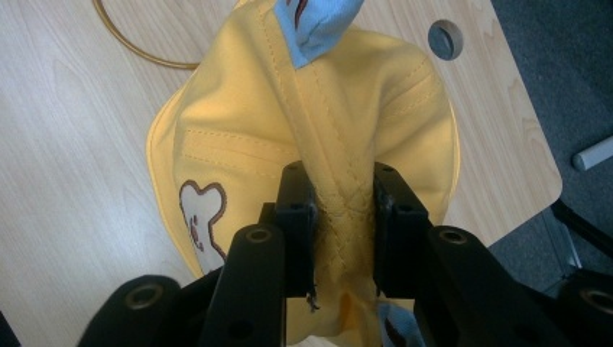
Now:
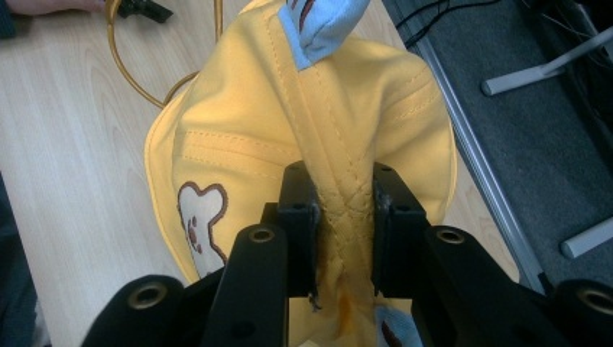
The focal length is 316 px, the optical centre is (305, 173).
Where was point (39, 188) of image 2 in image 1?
out of view
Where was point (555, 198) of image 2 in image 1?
[574, 108]
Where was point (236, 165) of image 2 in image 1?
moved
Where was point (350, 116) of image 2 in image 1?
moved
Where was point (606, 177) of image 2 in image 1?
out of view
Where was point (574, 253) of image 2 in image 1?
[586, 165]
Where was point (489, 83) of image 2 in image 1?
out of view
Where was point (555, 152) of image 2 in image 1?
[582, 55]
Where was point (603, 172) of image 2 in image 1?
out of view
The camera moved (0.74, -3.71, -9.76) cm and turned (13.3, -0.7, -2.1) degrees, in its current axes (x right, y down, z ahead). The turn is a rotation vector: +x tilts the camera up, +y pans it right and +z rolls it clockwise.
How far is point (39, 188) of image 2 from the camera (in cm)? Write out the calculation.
In image 1: out of view, so can't triangulate
Depth by eye ≈ 36.3 cm
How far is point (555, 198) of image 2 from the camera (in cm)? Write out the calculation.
In image 1: (574, 108)
Lens distortion: small
With the camera's turn undone = (574, 108) rotated by (-13.3, 0.7, 2.1) degrees = (577, 192)
Shift in x = 577 - 555 = 22 px
Pixels from centre = 577 - 305 = 272 px
Depth = (focal length × move right - pixels from centre × move ahead) / shift = (316 × 0.74 - 272 × (-9.76)) / 22 = (233.84 - (-2654.72)) / 22 = 2888.56 / 22 = 131.3 cm
